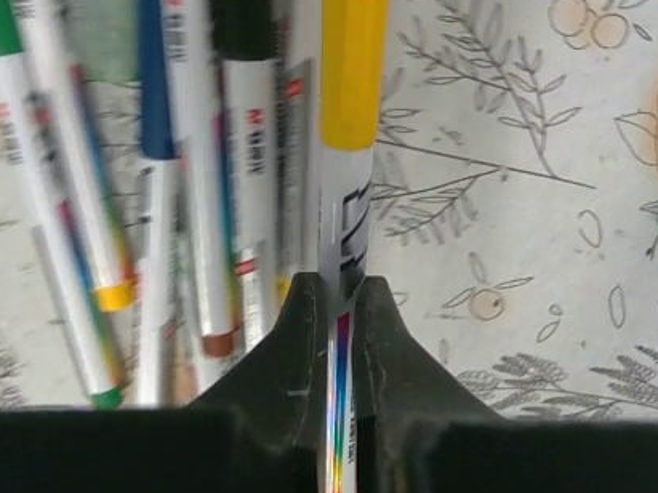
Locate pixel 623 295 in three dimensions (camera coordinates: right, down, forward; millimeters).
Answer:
(78, 13, 182)

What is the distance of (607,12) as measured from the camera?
15.3cm

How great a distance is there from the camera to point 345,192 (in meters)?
0.13

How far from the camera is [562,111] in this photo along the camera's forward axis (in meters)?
0.16

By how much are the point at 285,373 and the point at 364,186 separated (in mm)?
49

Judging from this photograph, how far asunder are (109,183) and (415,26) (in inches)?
3.35

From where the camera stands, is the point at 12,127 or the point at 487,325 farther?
the point at 487,325

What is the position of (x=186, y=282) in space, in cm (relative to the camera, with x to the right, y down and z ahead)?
(-3.8, 0.9, 18.6)

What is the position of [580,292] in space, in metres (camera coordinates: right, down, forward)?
(0.067, 0.012, 0.183)

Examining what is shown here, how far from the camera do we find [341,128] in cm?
12.2

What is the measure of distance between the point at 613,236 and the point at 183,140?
110mm

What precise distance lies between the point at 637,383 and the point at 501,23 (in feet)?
0.35

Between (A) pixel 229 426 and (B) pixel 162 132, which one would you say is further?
(B) pixel 162 132

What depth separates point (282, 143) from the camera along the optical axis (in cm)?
15.5

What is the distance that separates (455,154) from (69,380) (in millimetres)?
128

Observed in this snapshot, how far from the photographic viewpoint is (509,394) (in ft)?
0.65

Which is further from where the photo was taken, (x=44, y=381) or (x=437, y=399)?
(x=44, y=381)

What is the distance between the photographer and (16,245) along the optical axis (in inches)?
7.39

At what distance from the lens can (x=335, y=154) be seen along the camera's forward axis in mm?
125

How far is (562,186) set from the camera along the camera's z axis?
171mm

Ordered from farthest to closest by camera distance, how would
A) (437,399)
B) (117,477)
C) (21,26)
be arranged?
(21,26) → (437,399) → (117,477)

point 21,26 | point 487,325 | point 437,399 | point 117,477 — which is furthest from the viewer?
point 487,325
